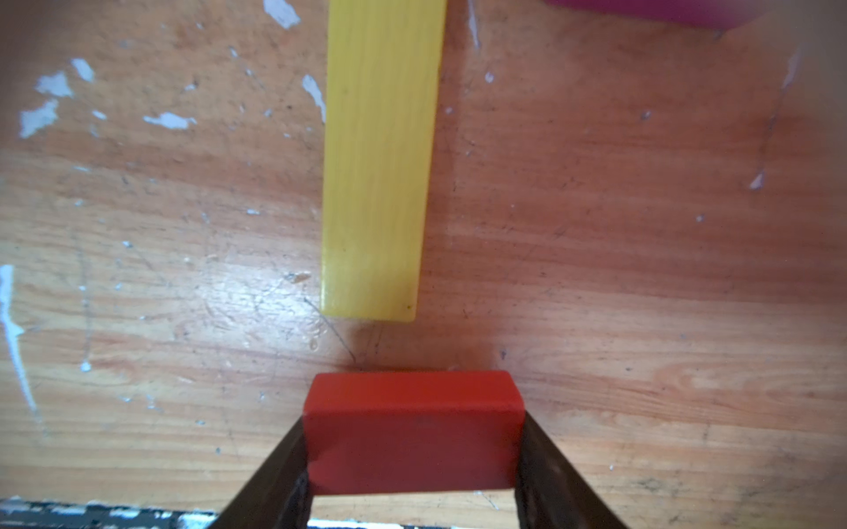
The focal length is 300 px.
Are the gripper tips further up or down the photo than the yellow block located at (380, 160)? Down.
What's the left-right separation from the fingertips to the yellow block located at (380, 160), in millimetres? Left: 10 mm.
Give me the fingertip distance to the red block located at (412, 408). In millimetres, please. 22 mm.
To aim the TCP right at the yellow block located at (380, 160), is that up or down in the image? Up.
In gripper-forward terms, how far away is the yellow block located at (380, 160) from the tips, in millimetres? 20 mm.
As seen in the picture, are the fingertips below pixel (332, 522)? No.
